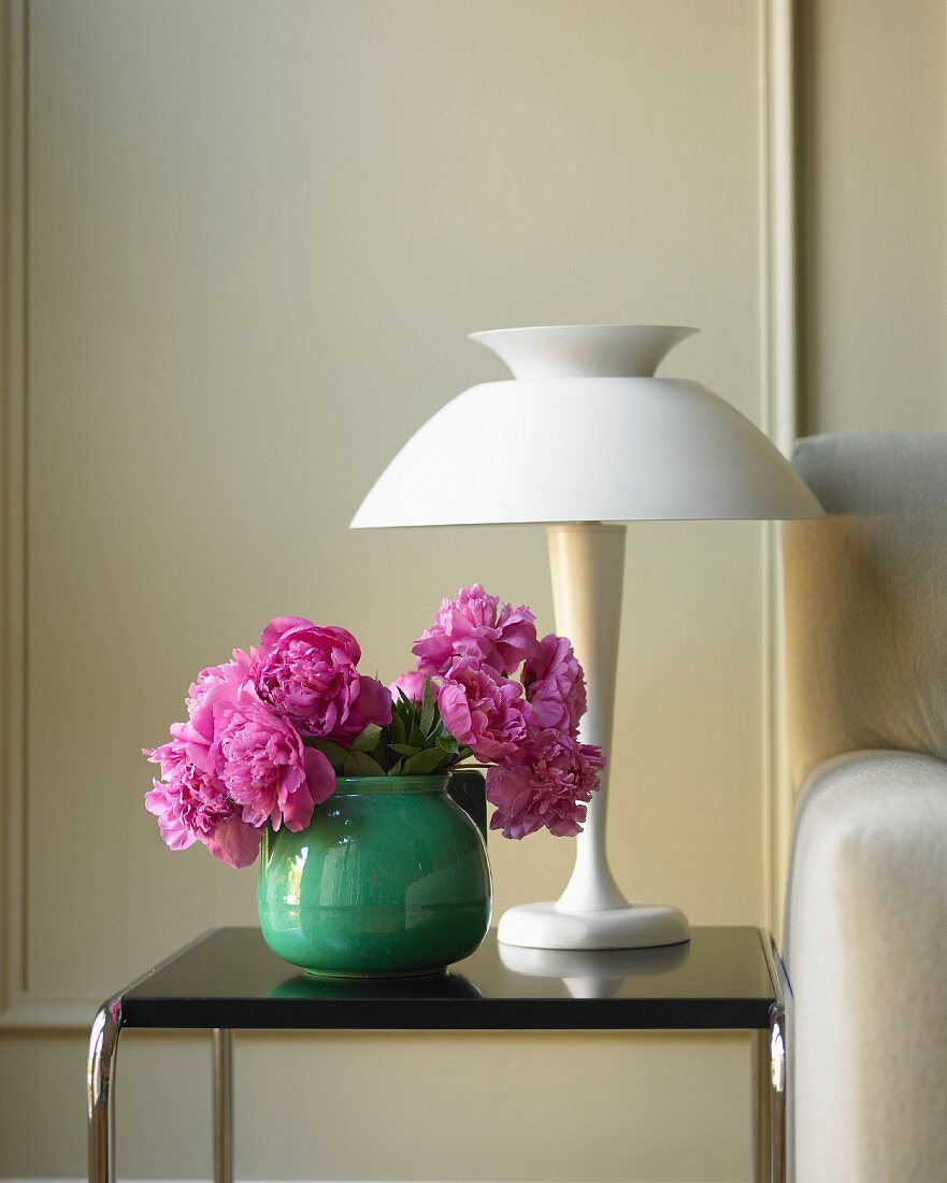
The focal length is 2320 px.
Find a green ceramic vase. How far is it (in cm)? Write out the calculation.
Pixel: (376, 880)
Opposite edges: (260, 913), (485, 852)
Span in pixels = √((485 - 260)² + (913 - 852)²) = 233 px
True span ≈ 15.9 cm
Depth = focal length × true span / span in pixels = 2320 × 15.9 / 233 = 158.3 cm
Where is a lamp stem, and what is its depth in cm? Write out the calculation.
Pixel: (597, 657)
Opposite edges: (587, 522), (593, 909)
Span in pixels = √((593 - 587)² + (909 - 522)²) = 387 px
True span ≈ 30.3 cm
Depth = focal length × true span / span in pixels = 2320 × 30.3 / 387 = 181.6 cm
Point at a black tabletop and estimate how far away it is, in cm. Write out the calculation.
Pixel: (465, 989)
Opposite edges: (120, 998), (773, 984)
Span in pixels = √((773 - 120)² + (998 - 984)²) = 653 px
True span ≈ 44.9 cm
Depth = focal length × true span / span in pixels = 2320 × 44.9 / 653 = 159.5 cm
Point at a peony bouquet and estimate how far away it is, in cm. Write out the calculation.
Pixel: (378, 726)
Opposite edges: (152, 758), (584, 698)
Span in pixels = √((584 - 152)² + (758 - 698)²) = 436 px
True span ≈ 29.4 cm
Depth = focal length × true span / span in pixels = 2320 × 29.4 / 436 = 156.4 cm
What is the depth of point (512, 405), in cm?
173.7
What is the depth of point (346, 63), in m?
2.228
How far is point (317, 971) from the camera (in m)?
1.614
